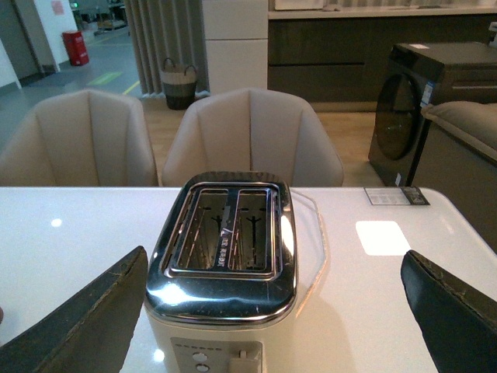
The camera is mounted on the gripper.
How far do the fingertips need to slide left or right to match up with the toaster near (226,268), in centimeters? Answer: left: 3.0
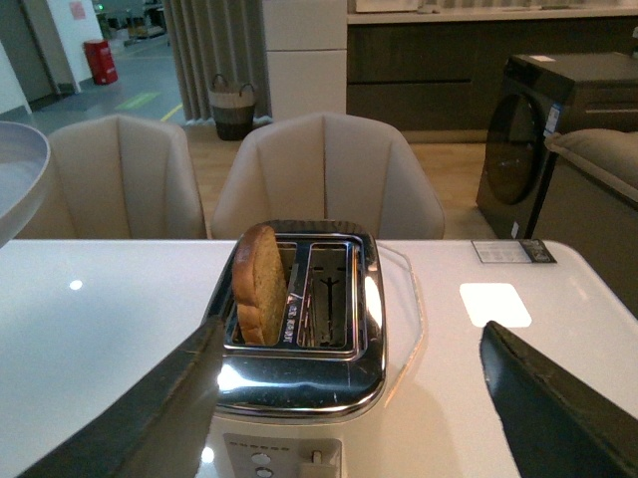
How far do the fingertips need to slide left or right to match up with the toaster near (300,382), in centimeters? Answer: left: 2.1
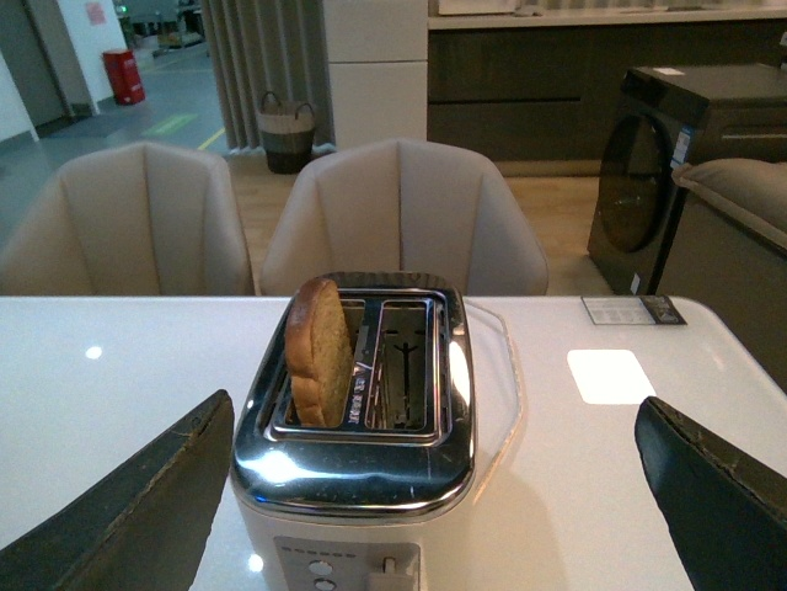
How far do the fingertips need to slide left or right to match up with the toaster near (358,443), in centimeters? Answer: left: 2.9
